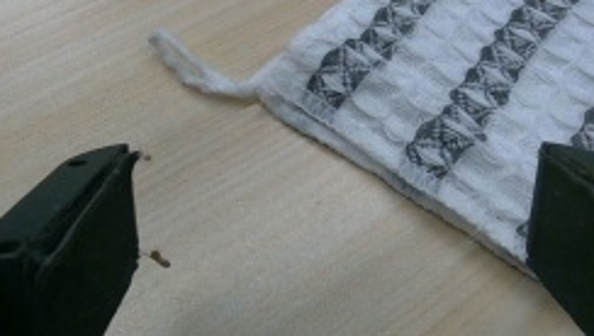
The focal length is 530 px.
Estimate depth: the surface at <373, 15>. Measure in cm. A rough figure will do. 17
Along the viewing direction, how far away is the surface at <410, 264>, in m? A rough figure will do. 0.13
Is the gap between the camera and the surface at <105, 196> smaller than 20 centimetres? yes
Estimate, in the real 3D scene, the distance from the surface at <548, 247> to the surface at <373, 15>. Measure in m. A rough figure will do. 0.10
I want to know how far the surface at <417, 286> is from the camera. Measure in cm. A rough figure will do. 13
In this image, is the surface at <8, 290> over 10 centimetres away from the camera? no
